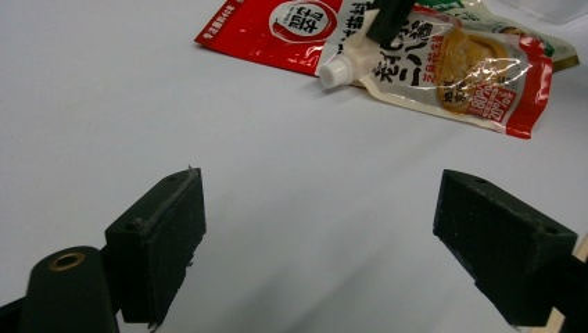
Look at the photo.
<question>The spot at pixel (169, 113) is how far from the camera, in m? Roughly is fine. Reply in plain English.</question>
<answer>From where the picture was taken, the spot at pixel (169, 113) is about 0.20 m away.</answer>
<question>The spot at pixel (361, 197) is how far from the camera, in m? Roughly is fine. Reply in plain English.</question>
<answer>From where the picture was taken, the spot at pixel (361, 197) is about 0.17 m away.</answer>
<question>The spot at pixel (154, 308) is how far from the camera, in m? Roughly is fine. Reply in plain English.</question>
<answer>From where the picture was taken, the spot at pixel (154, 308) is about 0.07 m away.</answer>
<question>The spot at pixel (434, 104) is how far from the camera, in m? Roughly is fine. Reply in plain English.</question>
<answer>From where the picture was taken, the spot at pixel (434, 104) is about 0.23 m away.</answer>
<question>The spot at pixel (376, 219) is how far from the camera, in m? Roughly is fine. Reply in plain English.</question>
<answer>From where the picture was taken, the spot at pixel (376, 219) is about 0.17 m away.</answer>
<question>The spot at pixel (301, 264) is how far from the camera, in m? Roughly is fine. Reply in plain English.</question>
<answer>From where the picture was taken, the spot at pixel (301, 264) is about 0.15 m away.</answer>
